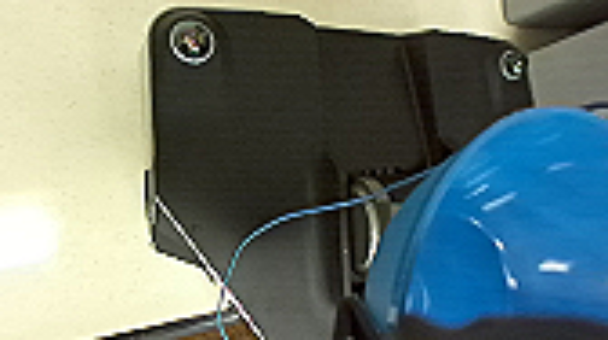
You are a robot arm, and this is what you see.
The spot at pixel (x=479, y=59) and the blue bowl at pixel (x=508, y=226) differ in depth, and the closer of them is the blue bowl at pixel (x=508, y=226).
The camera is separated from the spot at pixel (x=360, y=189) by 38.2 cm.
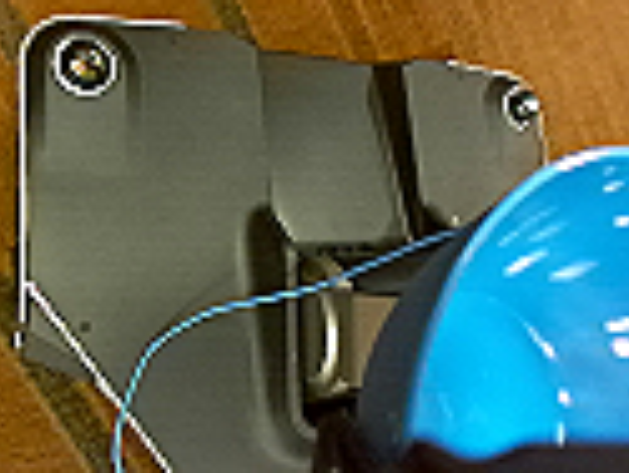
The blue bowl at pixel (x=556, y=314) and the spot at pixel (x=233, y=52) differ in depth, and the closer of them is the blue bowl at pixel (x=556, y=314).
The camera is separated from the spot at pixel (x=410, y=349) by 12.1 cm.
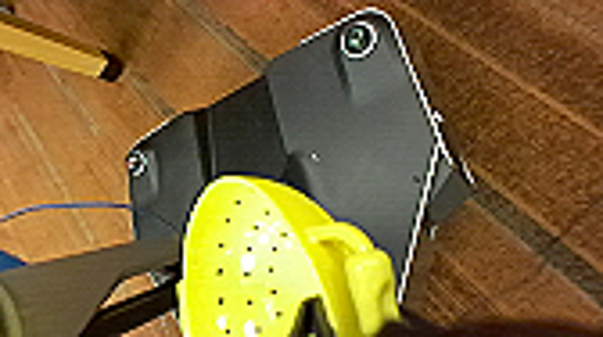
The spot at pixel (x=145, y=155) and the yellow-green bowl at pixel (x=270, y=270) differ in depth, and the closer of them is the yellow-green bowl at pixel (x=270, y=270).
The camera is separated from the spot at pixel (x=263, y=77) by 58.2 cm.
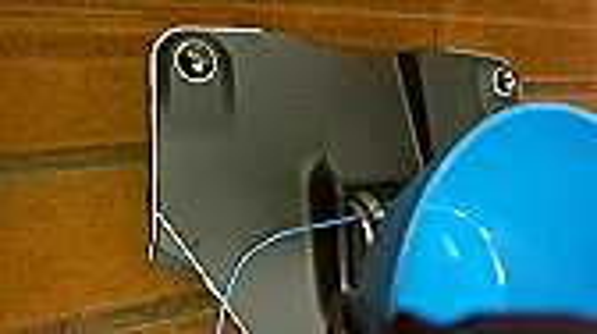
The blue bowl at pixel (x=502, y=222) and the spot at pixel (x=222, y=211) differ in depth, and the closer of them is the blue bowl at pixel (x=502, y=222).
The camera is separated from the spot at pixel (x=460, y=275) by 18.1 cm.
